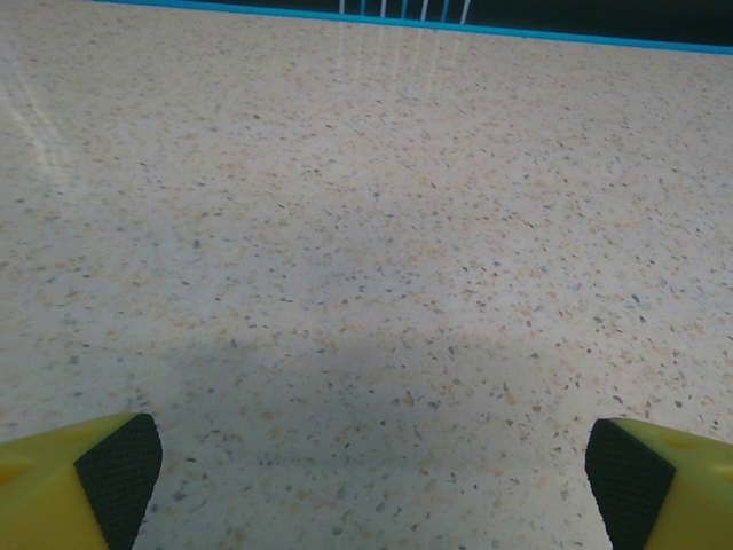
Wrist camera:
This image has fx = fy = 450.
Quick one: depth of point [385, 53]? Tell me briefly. Roughly 340 millimeters from the viewpoint.
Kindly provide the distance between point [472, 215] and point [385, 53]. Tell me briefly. Approximately 176 millimeters.
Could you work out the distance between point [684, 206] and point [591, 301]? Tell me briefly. Approximately 107 millimeters.
